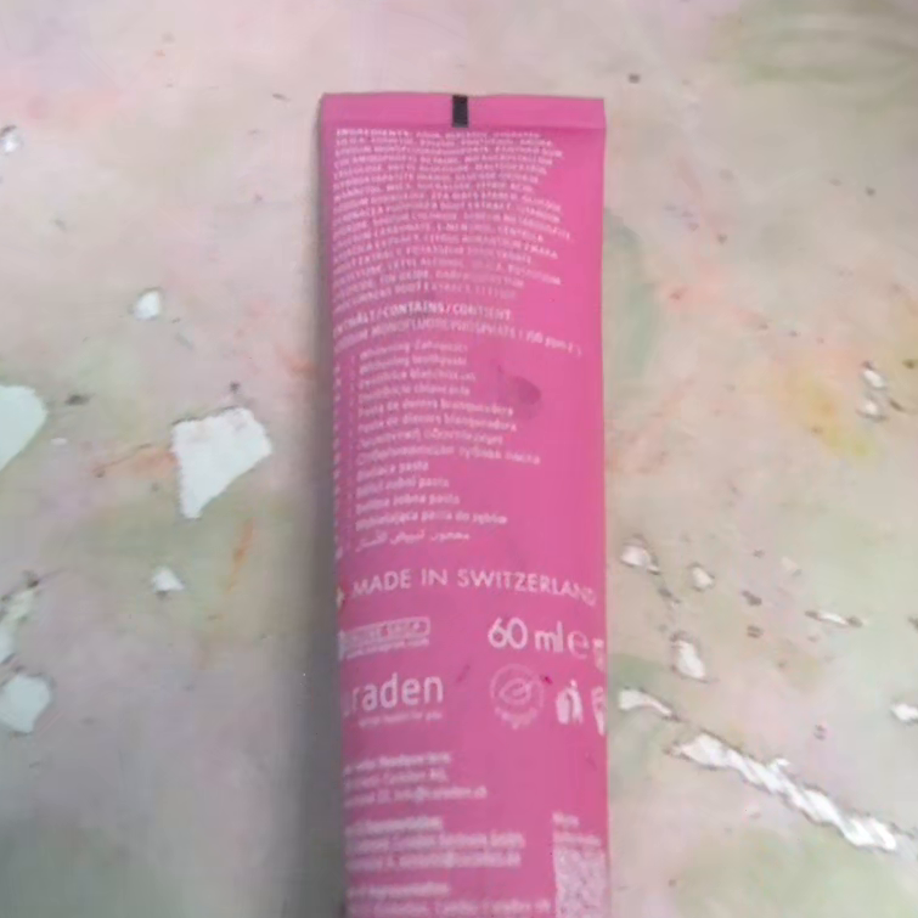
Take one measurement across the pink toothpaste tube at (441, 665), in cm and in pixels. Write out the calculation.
Physical size ≈ 3.1 cm
Endpoints: (339, 667), (604, 664)
Apparent size = √((604 − 339)² + (667 − 664)²) = 265 px
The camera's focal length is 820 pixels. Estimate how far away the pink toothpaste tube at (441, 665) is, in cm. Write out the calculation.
Depth = focal length × physical size / apparent size = 820 × 3.1 / 265 = 9.6 cm
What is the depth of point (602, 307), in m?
0.125
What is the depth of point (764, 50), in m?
0.137
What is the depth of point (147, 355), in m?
0.120
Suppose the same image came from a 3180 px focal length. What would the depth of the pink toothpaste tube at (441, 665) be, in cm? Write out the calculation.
Depth = focal length × physical size / apparent size = 3180 × 3.1 / 265 = 37.2 cm
